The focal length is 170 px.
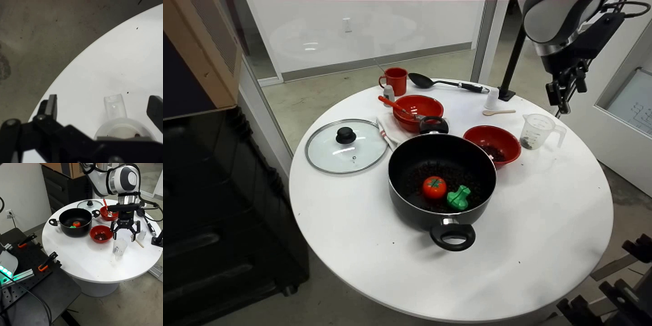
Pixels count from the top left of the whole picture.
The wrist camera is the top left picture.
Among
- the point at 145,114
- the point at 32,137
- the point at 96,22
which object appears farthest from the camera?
the point at 96,22

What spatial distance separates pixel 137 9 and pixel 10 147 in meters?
1.199

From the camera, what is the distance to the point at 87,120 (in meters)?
0.328

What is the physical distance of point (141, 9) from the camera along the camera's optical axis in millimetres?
1093

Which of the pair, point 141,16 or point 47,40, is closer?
point 141,16

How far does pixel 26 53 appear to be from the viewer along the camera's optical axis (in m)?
1.277

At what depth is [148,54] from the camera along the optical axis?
1.065 ft

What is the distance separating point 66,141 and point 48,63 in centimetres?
114.7

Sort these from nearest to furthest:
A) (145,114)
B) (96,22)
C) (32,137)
(32,137), (145,114), (96,22)

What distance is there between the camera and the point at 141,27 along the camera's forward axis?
0.339 meters

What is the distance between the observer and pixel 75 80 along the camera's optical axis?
1.157 ft

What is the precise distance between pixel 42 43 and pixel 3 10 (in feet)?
1.926

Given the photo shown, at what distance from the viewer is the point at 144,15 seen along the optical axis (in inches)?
13.46

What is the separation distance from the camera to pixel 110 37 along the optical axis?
13.85 inches

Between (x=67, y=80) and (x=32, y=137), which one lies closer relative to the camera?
(x=32, y=137)

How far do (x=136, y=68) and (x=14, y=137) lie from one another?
279 millimetres

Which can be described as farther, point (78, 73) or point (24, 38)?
point (24, 38)

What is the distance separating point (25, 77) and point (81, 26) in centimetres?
55.9

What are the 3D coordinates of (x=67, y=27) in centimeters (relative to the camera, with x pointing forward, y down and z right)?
(122.0, -39.9, -10.2)

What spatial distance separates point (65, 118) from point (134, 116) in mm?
133

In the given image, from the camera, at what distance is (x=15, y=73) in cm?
126.6

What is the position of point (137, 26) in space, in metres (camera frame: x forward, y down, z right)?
(0.341, -0.110, 0.110)

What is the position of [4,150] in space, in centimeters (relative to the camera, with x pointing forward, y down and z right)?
(8.2, 3.5, -3.9)
